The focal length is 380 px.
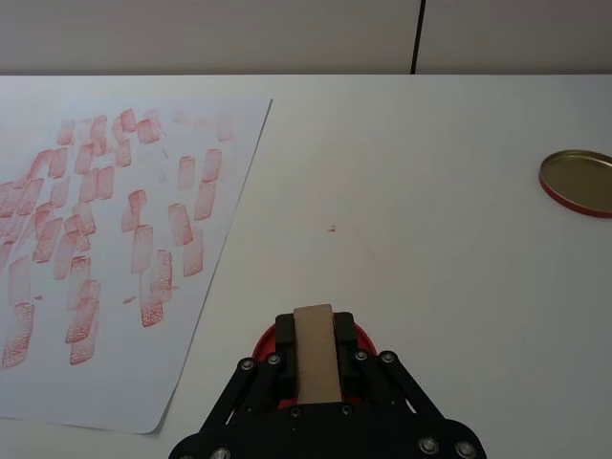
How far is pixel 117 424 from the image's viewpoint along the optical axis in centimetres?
18.2

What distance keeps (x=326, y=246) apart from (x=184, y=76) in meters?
0.26

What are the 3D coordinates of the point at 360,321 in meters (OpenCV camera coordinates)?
(0.029, 0.051, 0.208)

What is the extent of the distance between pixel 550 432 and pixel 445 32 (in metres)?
0.31

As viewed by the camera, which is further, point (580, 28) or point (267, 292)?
point (580, 28)

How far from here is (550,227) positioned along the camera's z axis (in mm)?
237

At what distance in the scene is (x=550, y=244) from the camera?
0.755 feet

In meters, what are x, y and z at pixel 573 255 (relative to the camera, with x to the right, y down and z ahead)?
(0.159, 0.015, 0.224)

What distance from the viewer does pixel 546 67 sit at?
33.9 cm

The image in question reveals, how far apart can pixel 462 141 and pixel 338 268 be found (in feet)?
0.48

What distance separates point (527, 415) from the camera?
171 millimetres

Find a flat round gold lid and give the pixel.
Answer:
(579, 181)

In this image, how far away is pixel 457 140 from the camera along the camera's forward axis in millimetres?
290

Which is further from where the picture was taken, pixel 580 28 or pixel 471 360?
pixel 580 28

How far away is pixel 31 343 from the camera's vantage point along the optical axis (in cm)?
21.4

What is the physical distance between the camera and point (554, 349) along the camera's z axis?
0.625ft

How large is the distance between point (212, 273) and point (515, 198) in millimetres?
206

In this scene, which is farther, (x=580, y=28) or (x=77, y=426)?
(x=580, y=28)
